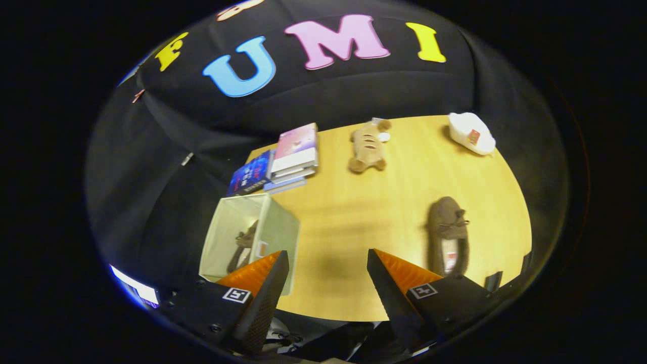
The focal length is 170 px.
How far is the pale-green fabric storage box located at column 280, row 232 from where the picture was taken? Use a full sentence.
The pale-green fabric storage box located at column 280, row 232 has a depth from the camera of 37.1 cm.
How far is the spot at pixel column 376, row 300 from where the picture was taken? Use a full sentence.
The spot at pixel column 376, row 300 has a depth from the camera of 27.9 cm.
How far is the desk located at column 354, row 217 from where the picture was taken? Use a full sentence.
The desk located at column 354, row 217 has a depth from the camera of 43.3 cm.
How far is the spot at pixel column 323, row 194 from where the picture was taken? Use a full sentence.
The spot at pixel column 323, row 194 has a depth from the camera of 51.6 cm.
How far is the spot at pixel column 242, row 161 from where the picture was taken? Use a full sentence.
The spot at pixel column 242, row 161 has a depth from the camera of 104.1 cm.
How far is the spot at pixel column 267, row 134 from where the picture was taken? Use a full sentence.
The spot at pixel column 267, row 134 has a depth from the camera of 83.8 cm.
